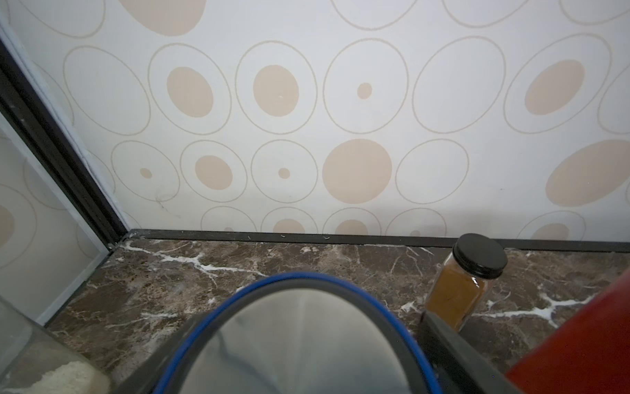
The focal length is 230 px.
Let me know the depth of the spot at pixel (x=49, y=94).
Answer: It's roughly 30.6 cm from the lens.
Does the gap between the lens and the spot at pixel (x=45, y=227) exceed 20 cm?
Answer: yes
Am I right that the spot at pixel (x=146, y=185) is closer to the camera than the spot at pixel (x=181, y=318), or not?
Answer: no
Measure the straight-line distance from the spot at pixel (x=146, y=185) to the spot at pixel (x=49, y=94).
Answer: My estimate is 15.4 cm.
What distance is there between the spot at pixel (x=88, y=236) and the spot at pixel (x=345, y=25)?
Answer: Straight line: 50.9 cm.
Estimate the extra distance from the camera to the spot at pixel (x=337, y=135) compared with the spot at pixel (x=345, y=25).
Answer: About 7.4 cm.
